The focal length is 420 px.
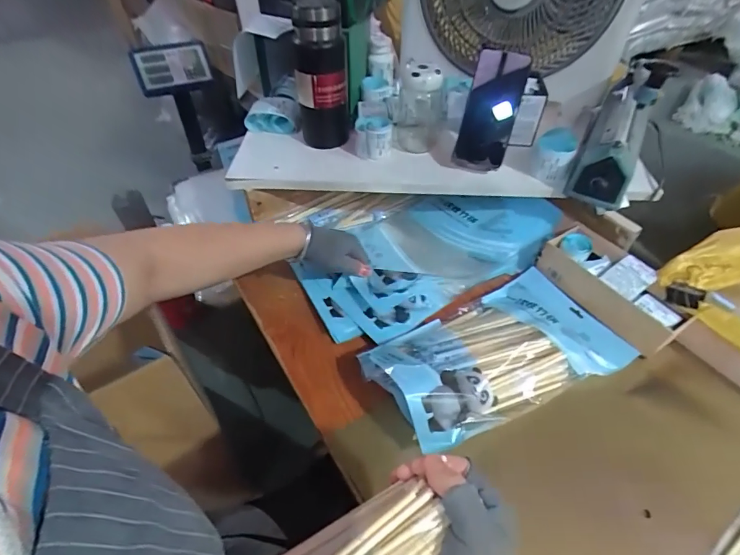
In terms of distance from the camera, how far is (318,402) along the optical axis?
0.540m

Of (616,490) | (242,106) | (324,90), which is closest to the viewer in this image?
(616,490)

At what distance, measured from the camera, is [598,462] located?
0.486 metres

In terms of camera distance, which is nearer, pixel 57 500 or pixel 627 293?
pixel 57 500

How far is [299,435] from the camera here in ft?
3.317

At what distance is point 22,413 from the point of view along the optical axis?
21.5 cm

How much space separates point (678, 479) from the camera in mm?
464

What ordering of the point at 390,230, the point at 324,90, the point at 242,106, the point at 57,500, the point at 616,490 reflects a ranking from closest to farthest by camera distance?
the point at 57,500 → the point at 616,490 → the point at 324,90 → the point at 390,230 → the point at 242,106

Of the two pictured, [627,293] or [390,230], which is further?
[390,230]

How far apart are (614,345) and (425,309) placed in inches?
10.29

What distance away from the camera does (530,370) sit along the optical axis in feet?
1.718

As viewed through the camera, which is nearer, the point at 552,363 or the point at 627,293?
the point at 552,363

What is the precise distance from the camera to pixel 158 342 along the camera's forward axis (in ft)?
1.849

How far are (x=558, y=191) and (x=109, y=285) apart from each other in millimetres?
613

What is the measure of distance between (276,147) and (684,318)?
68.0 cm

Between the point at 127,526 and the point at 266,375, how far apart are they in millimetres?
970

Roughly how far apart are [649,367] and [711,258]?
0.577ft

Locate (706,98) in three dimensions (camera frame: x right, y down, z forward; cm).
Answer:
(164.1, -87.3, 202.7)

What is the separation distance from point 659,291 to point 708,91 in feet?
6.877

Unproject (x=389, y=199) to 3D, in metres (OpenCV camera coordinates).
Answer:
(0.036, -0.146, 0.773)

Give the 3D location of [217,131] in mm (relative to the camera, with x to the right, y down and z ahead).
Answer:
(-640, -614, 1739)

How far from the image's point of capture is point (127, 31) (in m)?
1.958

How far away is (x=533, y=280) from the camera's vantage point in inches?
25.90
